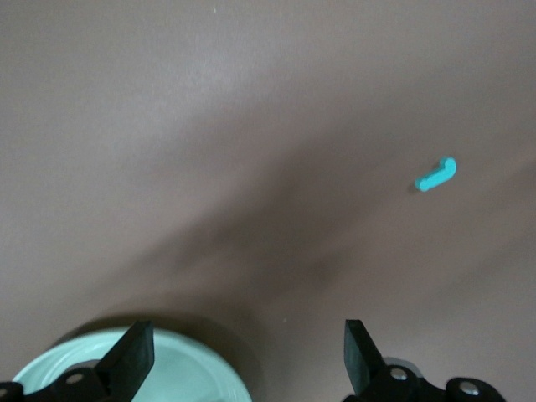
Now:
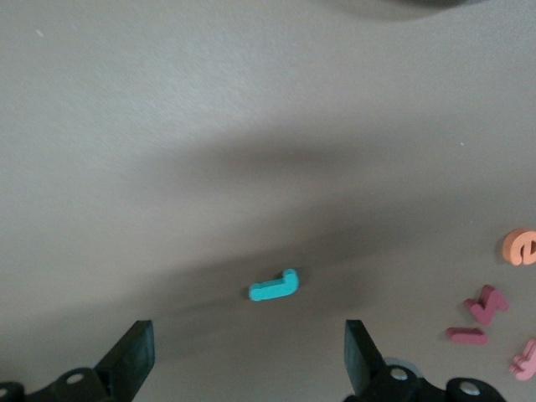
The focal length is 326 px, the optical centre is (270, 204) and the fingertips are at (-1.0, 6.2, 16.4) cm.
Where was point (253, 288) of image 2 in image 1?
[418, 181]
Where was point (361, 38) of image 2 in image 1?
out of view
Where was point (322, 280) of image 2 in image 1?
[473, 159]
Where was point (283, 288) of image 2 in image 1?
[444, 173]
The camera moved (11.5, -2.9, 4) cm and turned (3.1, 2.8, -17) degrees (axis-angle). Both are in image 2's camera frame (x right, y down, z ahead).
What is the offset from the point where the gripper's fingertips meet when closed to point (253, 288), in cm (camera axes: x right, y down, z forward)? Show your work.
In image 1: (418, 181)
Lens distortion: small
With the camera's turn undone = (418, 181) rotated by (-3.1, -2.8, 17) degrees = (397, 240)
Shift in x = 397 - 253 = 144 px
Pixels from centre = 397 - 270 = 127 px
Depth = (focal length * move right - pixels from centre * move ahead) / shift = (326 * 11.5 - 127 * 4) / 144 = (3749 - 508) / 144 = 3241 / 144 = 22.5 cm
Right of the camera = (x - centre x) * depth / focal length = (253 - 270) * 22.5 / 326 = -1.2 cm
Down from the camera = (y - centre y) * depth / focal length = (288 - 204) * 22.5 / 326 = 5.8 cm
From the fingertips = (right, down, depth) - fingertips = (-1.2, 5.8, 22.5) - (-1.0, 6.2, 16.4) = (-0.2, -0.4, 6.1) cm
Between the fingers? no
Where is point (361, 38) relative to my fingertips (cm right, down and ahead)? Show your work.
In image 1: out of view, so can't triangulate
Depth by eye ≈ 19.1 cm
Right of the camera = (x - centre x) * depth / focal length = (361 - 270) * 19.1 / 326 = 5.3 cm
Down from the camera = (y - centre y) * depth / focal length = (38 - 204) * 19.1 / 326 = -9.7 cm
From the fingertips = (right, down, depth) - fingertips = (5.3, -9.7, 19.1) - (-1.0, 6.2, 16.4) = (6.3, -15.9, 2.7) cm
Between the fingers? no
